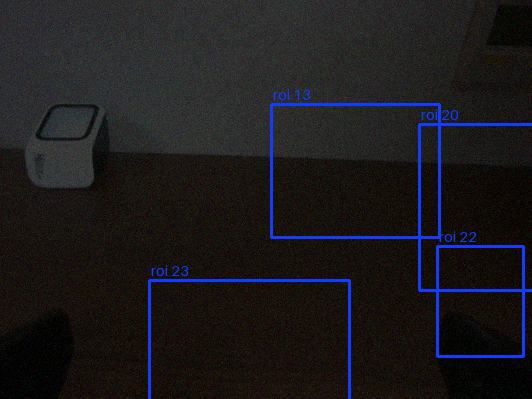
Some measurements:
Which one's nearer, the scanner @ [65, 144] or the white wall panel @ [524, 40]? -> The scanner
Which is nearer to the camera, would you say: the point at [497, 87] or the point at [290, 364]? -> The point at [290, 364]
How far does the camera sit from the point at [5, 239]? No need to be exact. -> Roughly 387 millimeters
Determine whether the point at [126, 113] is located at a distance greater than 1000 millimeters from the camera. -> No
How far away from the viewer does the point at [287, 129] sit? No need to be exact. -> Roughly 616 millimeters
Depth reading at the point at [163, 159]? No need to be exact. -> Roughly 603 millimeters
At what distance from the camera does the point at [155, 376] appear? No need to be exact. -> Roughly 260 millimeters
